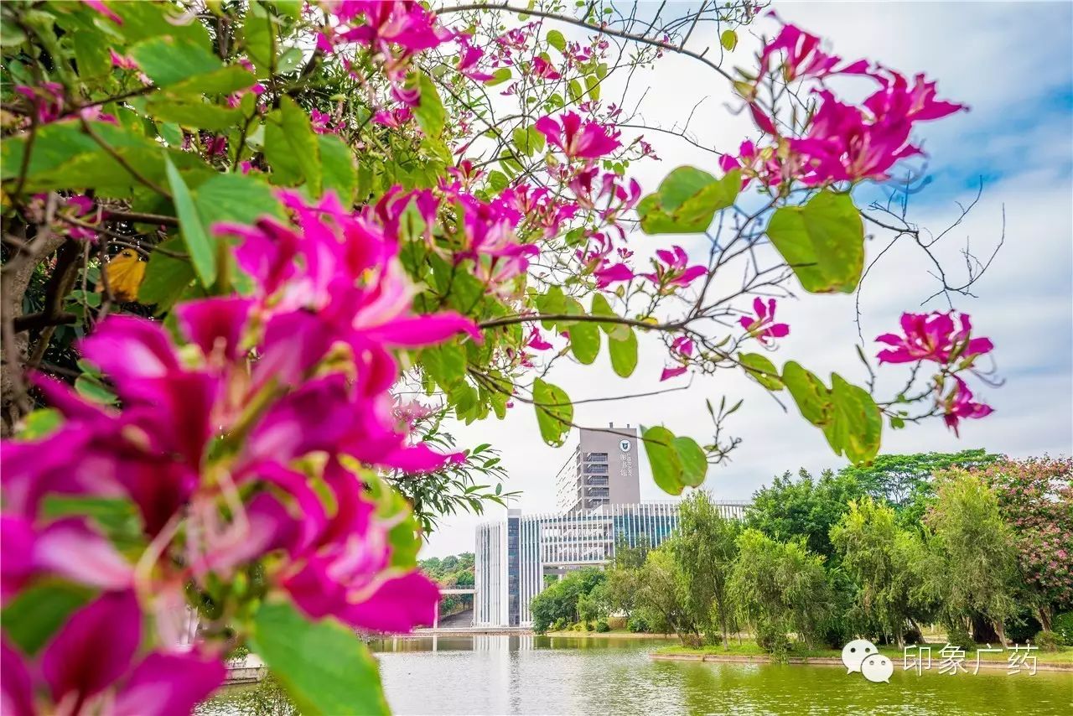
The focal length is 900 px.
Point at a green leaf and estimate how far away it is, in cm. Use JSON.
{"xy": [191, 226], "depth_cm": 77.4}
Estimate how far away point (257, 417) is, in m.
0.760
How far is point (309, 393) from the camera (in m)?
0.762
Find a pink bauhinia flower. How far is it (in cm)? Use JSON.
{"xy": [932, 339], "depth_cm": 88.8}
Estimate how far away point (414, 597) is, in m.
0.772
